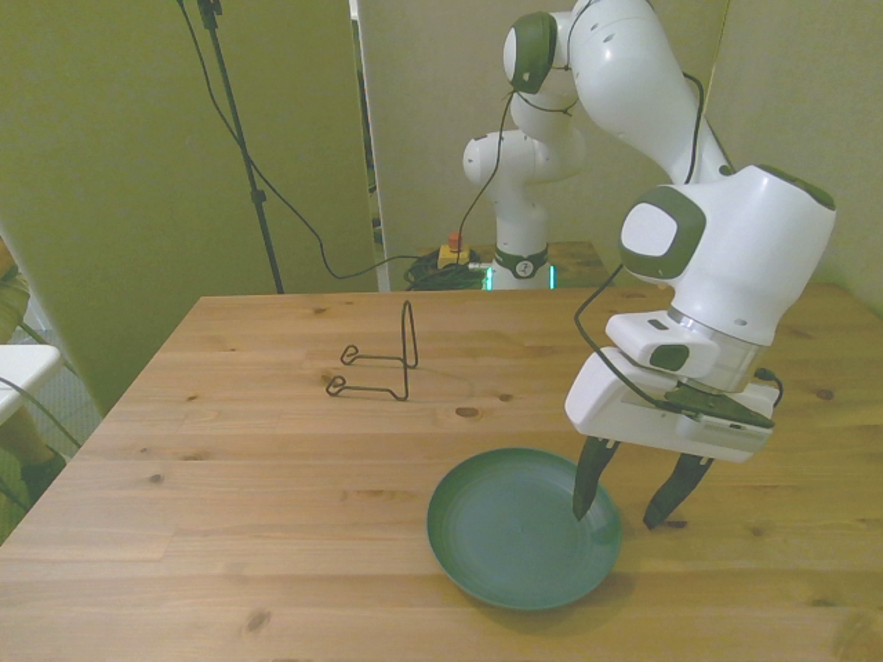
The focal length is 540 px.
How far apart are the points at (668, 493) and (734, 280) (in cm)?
22.9
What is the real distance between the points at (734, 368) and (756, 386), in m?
0.085
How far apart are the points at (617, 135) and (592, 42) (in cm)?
10.6
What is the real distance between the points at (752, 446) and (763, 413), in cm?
3.6
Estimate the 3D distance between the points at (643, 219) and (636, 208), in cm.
1.8
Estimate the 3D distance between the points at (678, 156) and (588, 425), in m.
0.349
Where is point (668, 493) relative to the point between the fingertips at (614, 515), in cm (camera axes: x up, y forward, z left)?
2.4, -0.7, -5.1
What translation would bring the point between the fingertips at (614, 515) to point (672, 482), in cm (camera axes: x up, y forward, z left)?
3.6, -0.9, -5.4
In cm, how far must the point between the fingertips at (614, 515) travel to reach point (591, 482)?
6.6
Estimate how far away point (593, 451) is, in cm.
50.0
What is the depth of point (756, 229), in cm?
41.3
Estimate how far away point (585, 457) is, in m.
0.514
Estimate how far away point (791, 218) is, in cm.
40.2
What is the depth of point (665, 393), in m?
0.473
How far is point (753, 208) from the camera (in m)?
0.416
